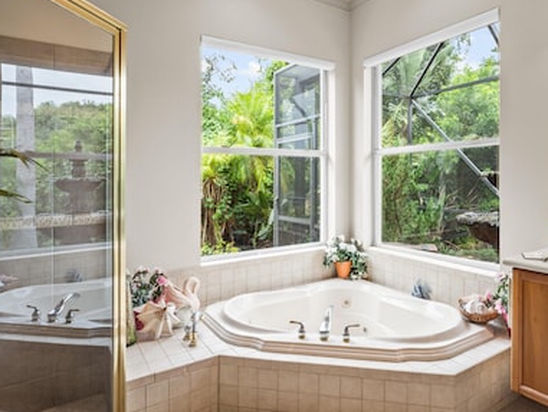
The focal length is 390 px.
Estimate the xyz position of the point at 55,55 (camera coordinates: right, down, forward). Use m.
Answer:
(-0.92, -0.64, 1.70)

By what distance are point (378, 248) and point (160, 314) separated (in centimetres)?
183

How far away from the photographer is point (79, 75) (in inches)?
71.7

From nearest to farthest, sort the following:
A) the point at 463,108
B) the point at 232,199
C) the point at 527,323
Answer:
1. the point at 527,323
2. the point at 463,108
3. the point at 232,199

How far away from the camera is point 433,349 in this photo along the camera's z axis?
6.82 feet

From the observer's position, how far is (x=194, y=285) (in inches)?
109

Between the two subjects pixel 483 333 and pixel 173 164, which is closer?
pixel 483 333

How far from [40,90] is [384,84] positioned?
2.61 meters

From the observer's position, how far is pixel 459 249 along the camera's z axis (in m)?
2.80

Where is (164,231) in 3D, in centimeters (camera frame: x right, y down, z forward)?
(-74, 16, 279)

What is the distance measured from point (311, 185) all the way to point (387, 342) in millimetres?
1655

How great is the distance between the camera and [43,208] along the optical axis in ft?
5.59

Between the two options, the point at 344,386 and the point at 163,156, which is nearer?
the point at 344,386

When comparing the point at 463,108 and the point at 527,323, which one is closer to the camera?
the point at 527,323

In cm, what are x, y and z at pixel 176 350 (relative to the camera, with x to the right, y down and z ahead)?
(-53, 79, 229)

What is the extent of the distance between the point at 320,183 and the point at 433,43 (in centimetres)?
147

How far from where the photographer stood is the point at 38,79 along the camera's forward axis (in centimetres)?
166

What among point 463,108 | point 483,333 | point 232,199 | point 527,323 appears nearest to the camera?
point 527,323

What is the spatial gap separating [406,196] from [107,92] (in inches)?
91.5

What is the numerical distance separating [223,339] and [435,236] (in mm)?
1731

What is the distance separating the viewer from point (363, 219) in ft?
11.2

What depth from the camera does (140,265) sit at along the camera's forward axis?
8.90 ft

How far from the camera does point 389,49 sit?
3.04m
